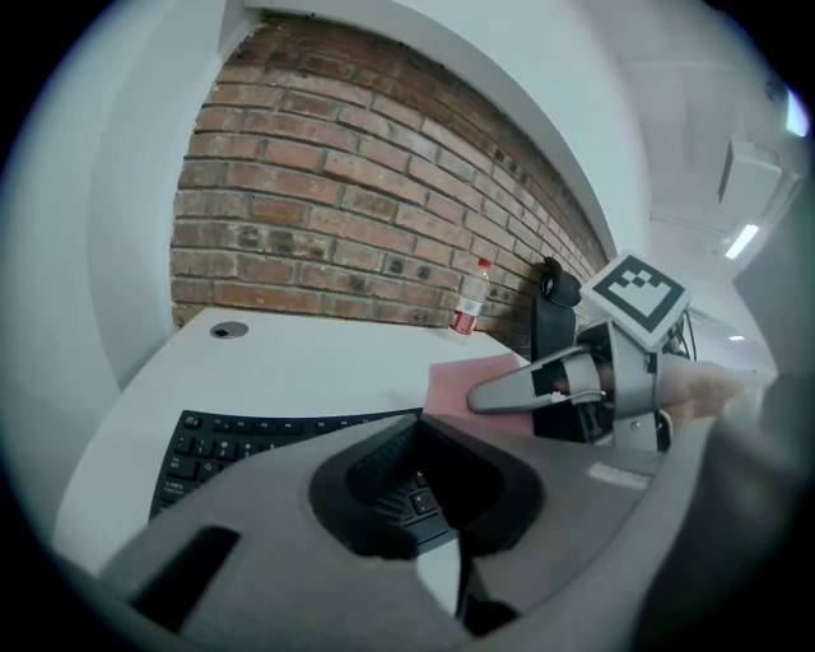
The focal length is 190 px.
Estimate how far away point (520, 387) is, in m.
0.127
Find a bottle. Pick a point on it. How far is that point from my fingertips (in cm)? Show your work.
Where the fingertips would meet: at (426, 413), depth ~ 11.0 cm
Bottle: at (476, 284), depth ~ 44.7 cm
Forward = object depth - fingertip depth = 44.7 - 11.0 = 33.7 cm
Right of the fingertips ~ 14.5 cm
Down from the fingertips ~ -15.0 cm
Distance = sqrt(forward**2 + right**2 + down**2) = sqrt(33.7**2 + 14.5**2 + (-15.0)**2) = 39.6 cm
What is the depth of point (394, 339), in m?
0.424
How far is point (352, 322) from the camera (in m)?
0.444
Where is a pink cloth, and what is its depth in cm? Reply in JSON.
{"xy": [451, 378], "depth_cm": 18.5}
